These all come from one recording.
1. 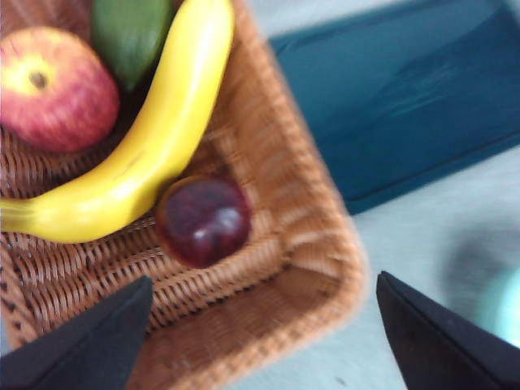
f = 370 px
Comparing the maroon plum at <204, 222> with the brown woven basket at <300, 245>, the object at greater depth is the brown woven basket.
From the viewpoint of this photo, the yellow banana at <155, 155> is 23.6 cm away.
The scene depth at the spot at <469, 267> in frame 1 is 30.9 cm.
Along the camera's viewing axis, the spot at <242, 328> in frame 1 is 22.4 cm out.
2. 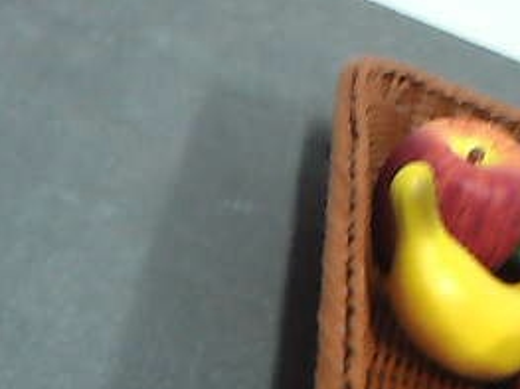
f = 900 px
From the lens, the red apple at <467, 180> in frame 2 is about 36.6 cm away.
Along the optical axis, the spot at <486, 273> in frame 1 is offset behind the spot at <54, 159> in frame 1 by 5.3 cm.
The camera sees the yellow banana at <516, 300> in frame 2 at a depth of 33.8 cm.
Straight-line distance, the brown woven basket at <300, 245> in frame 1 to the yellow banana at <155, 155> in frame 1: 11.5 cm.
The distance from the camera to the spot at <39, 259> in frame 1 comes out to 23.2 cm.
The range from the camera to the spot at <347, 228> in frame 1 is 23.5 cm.
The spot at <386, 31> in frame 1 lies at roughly 34.2 cm from the camera.
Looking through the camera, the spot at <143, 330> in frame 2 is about 33.4 cm away.
